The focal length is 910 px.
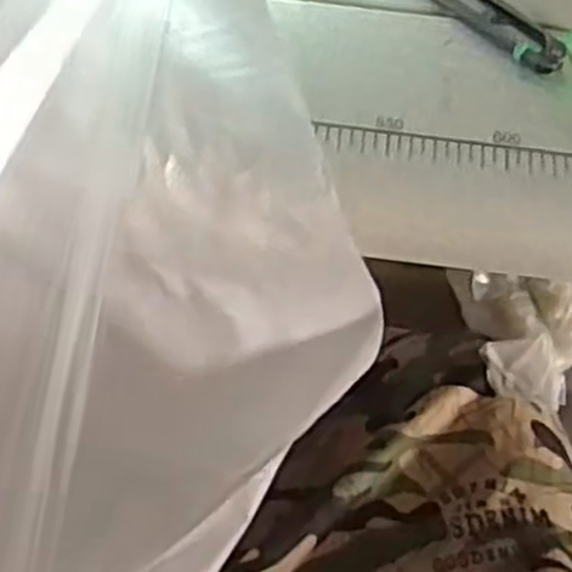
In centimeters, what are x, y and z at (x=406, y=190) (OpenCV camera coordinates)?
(4.9, -3.9, 37.0)

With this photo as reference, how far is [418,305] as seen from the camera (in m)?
0.709

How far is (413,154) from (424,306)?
13.57 inches

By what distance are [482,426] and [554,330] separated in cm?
7.2

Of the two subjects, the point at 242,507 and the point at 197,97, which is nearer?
the point at 197,97

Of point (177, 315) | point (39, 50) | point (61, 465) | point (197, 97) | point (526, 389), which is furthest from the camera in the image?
point (526, 389)

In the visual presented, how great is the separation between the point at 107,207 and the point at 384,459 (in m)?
0.243

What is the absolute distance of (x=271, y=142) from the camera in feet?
1.223

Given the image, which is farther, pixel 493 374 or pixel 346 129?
pixel 493 374

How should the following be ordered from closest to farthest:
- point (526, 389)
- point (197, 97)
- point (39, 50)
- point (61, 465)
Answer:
point (61, 465) < point (39, 50) < point (197, 97) < point (526, 389)

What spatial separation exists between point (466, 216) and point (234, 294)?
110 millimetres

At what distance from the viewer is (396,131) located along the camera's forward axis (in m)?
0.375

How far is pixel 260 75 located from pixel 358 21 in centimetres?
5.3

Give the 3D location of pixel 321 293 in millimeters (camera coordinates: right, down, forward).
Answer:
(16, 3, 409)

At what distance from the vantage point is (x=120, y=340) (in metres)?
0.423

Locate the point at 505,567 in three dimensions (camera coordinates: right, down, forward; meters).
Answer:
(0.113, 0.145, 0.467)

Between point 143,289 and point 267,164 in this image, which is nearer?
point 267,164

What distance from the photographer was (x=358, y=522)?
1.659ft

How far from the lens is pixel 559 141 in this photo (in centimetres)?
37.3

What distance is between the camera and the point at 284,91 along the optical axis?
0.380m

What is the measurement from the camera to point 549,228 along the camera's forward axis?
37.0cm

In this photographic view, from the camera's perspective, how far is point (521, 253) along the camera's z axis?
376 millimetres

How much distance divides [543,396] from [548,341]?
0.033m
